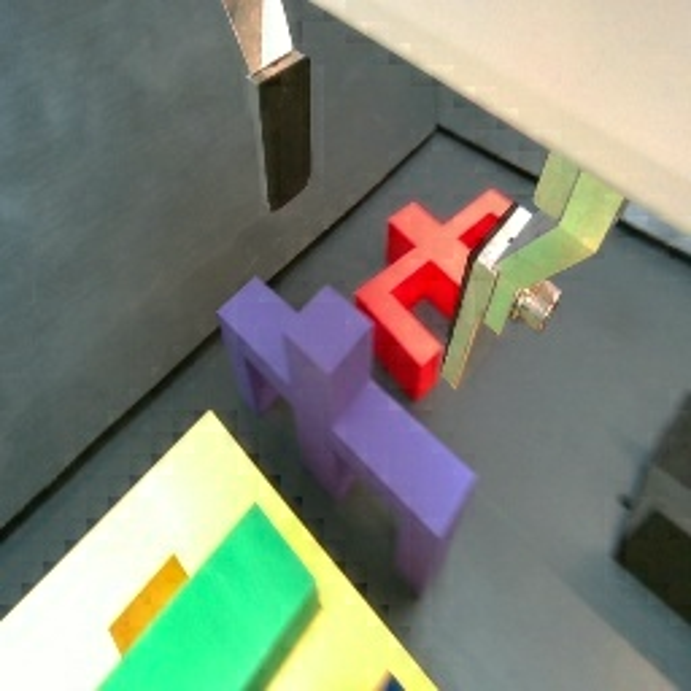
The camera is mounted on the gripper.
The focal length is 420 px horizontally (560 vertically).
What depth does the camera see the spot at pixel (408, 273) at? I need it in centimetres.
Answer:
31.7 centimeters
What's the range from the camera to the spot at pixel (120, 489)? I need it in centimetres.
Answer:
26.8 centimeters
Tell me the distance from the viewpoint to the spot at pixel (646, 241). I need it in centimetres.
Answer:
37.5 centimeters
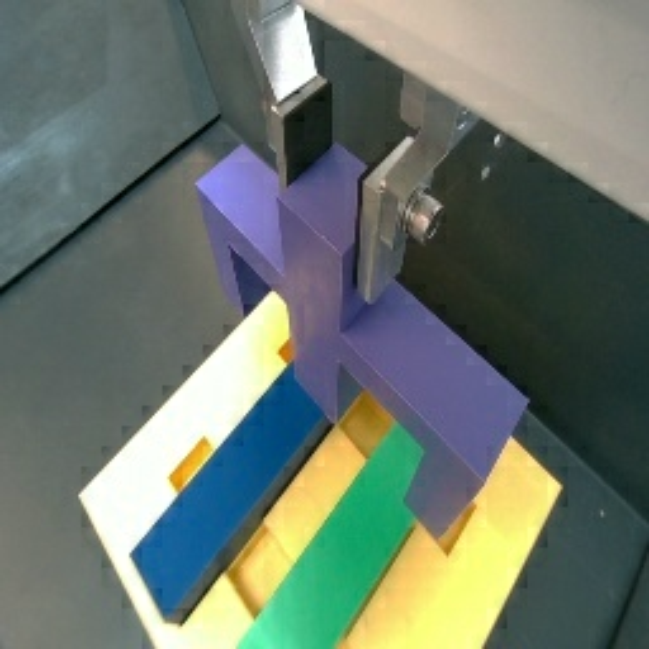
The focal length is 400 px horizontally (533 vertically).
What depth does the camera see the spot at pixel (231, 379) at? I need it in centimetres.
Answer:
29.8 centimeters
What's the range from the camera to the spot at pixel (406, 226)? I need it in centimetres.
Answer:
11.8 centimeters
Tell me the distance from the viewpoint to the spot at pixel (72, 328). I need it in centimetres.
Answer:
38.4 centimeters
